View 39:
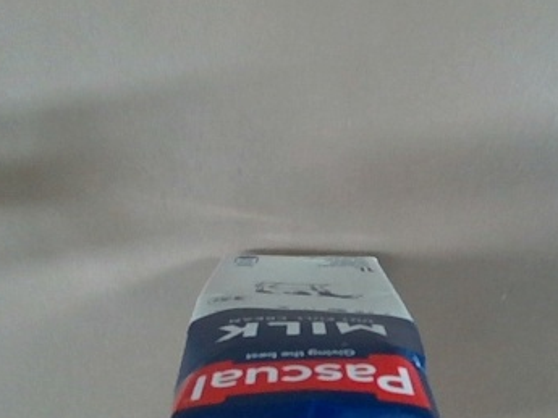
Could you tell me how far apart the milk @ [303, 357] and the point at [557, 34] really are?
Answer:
9.5 in.
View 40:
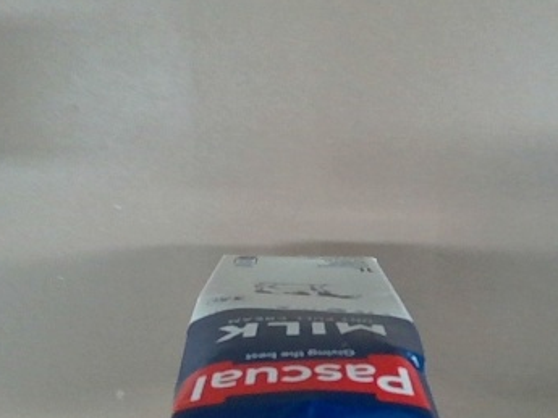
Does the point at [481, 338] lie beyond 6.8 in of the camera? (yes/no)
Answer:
Yes.
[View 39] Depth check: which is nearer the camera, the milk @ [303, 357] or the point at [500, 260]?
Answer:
The milk @ [303, 357].
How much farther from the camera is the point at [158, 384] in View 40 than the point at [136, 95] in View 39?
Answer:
2.7 in.
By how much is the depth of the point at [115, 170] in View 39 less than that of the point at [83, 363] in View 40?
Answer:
2.6 in.
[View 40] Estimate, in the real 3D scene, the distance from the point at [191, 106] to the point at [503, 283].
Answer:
8.4 in.
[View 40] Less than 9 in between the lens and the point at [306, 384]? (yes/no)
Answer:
Yes.
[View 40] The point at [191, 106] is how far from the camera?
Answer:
14.6 in.
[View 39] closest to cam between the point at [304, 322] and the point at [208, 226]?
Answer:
The point at [304, 322].
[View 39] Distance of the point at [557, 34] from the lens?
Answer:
12.2 in.
